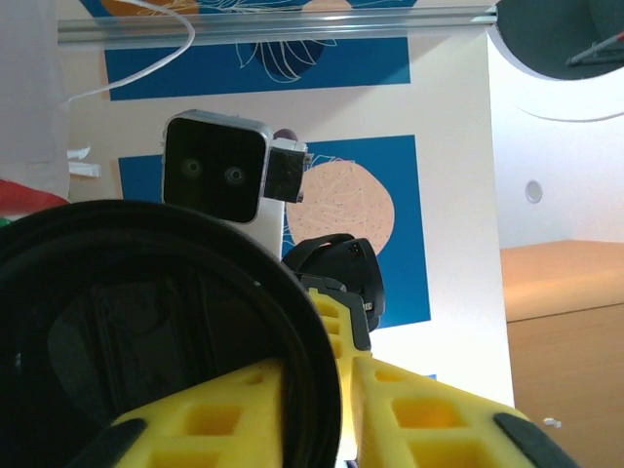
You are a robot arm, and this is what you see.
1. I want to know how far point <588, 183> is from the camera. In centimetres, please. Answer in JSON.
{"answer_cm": 202.1}
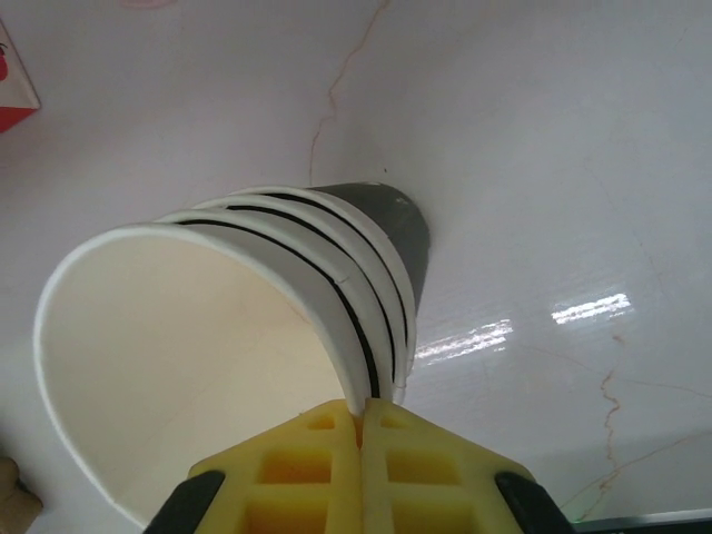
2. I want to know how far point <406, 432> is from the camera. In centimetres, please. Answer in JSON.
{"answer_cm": 7.6}
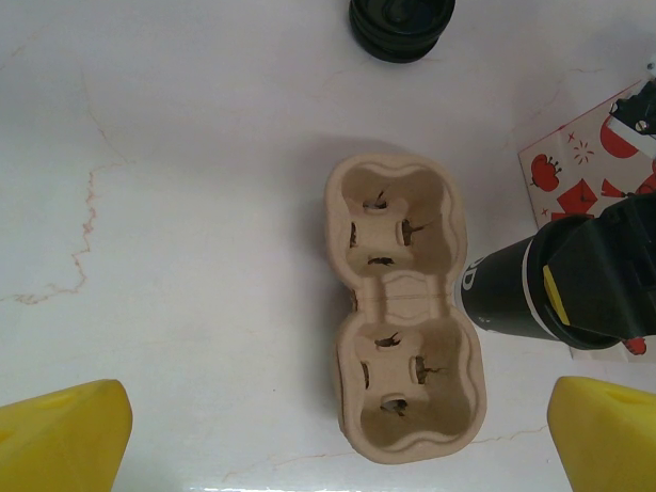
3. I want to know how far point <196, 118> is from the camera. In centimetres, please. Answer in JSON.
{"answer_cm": 32.7}
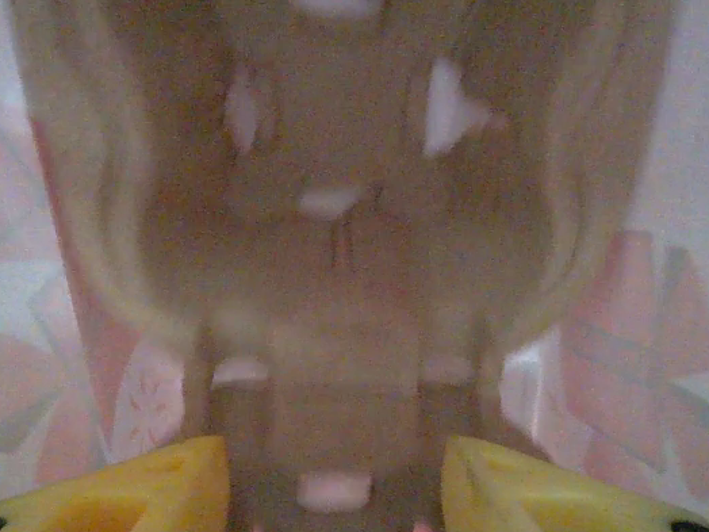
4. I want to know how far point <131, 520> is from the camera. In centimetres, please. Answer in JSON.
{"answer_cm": 7.0}
